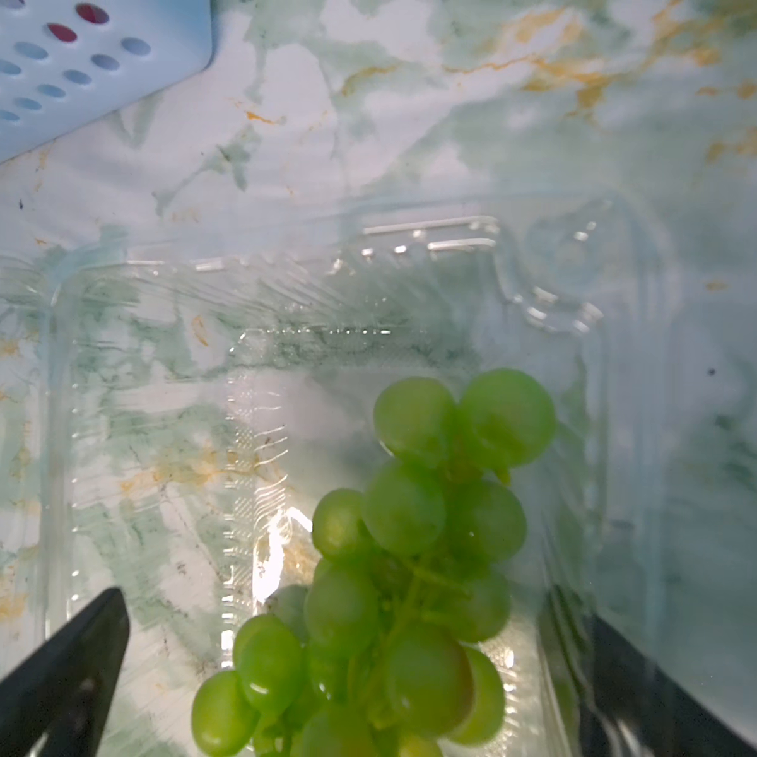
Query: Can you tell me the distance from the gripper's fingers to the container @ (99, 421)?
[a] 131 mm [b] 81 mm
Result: a
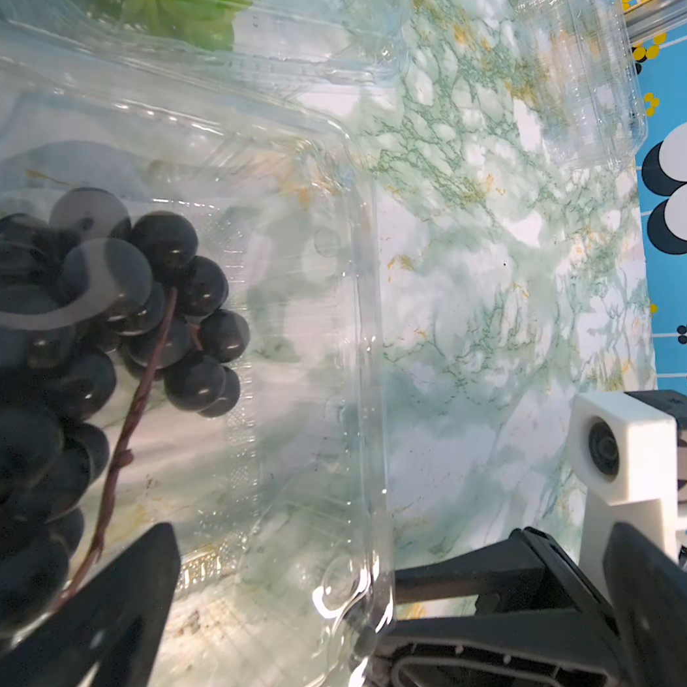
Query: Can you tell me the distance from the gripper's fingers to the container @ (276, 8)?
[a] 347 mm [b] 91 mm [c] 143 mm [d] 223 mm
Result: d
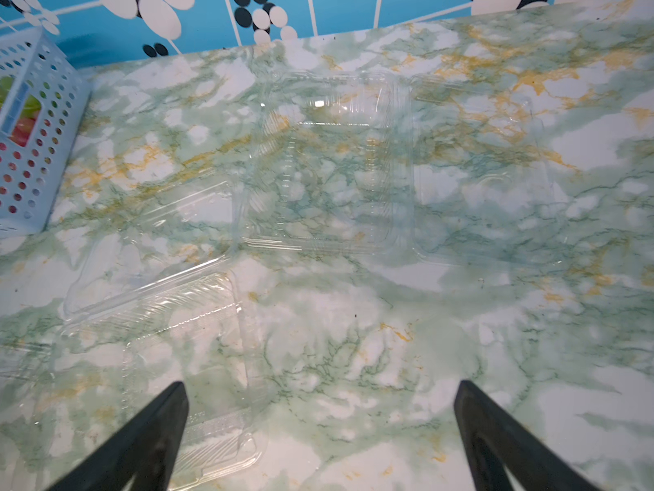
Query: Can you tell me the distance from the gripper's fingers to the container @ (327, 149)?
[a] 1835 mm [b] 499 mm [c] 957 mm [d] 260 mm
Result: d
